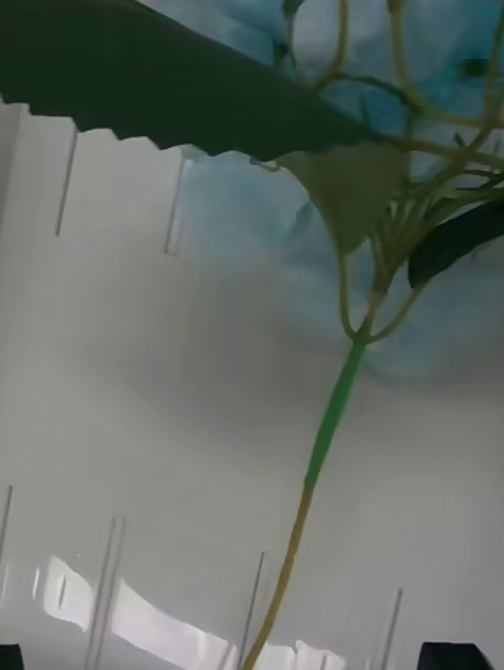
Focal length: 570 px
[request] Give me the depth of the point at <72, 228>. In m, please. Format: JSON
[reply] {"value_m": 0.228}
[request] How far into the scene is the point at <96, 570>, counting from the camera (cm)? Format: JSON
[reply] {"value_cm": 21.8}
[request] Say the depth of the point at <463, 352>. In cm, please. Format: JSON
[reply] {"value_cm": 20.1}
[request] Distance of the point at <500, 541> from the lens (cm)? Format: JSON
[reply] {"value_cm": 19.7}
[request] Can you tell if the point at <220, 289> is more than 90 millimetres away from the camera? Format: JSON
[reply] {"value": true}
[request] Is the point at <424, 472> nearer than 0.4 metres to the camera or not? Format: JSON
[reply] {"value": true}
